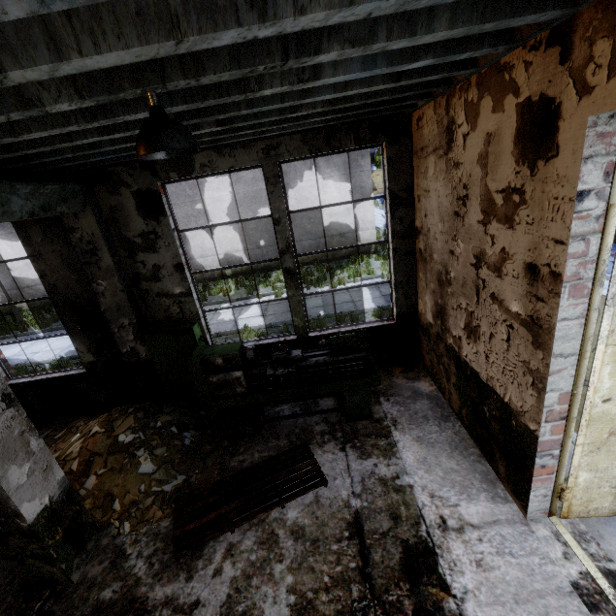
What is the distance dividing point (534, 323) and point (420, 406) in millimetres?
2926

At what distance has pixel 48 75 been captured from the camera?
1.57 metres

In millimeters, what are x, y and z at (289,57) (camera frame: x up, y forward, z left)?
(1537, 1910, 113)

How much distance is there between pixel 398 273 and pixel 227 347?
3297 millimetres

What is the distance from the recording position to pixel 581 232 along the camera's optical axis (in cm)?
226

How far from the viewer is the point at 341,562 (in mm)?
3338

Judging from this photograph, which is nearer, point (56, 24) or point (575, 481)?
point (56, 24)

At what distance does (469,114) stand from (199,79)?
2.79m

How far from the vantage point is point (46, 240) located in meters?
5.31

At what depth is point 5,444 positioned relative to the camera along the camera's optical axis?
3.07 m

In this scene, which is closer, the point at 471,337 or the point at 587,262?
the point at 587,262

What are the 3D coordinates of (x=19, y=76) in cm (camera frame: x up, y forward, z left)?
(114, 153, 142)

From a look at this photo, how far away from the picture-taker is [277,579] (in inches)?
129

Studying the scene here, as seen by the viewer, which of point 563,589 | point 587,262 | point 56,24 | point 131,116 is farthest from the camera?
point 563,589

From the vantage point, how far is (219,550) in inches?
144

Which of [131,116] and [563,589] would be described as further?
[563,589]

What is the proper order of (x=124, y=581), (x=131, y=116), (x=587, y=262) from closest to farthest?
(x=587, y=262) → (x=131, y=116) → (x=124, y=581)

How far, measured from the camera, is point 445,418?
494cm

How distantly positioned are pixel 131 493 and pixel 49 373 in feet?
12.0

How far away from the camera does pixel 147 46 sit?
1.46 m

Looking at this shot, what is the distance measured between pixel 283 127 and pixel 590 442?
504 cm

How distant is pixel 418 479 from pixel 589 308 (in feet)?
9.39

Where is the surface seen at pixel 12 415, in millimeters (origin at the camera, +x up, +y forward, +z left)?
(-1104, 3180, 3029)
